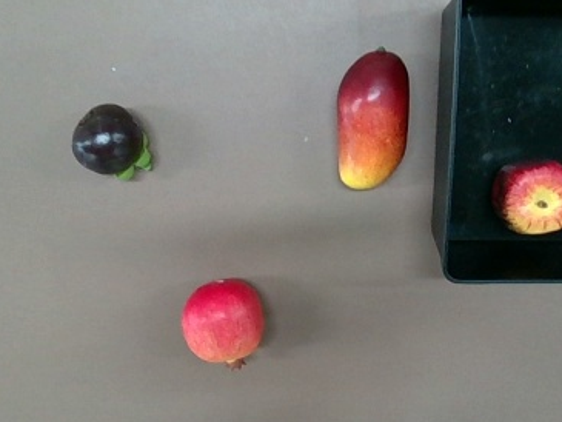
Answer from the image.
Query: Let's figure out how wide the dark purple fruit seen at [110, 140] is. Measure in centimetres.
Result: 6.1 centimetres
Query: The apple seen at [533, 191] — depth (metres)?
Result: 0.510 metres
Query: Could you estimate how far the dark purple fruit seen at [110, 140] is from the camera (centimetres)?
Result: 51.3 centimetres
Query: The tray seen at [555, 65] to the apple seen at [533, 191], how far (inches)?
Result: 5.0 inches
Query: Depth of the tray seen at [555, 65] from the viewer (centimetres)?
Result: 54.7 centimetres
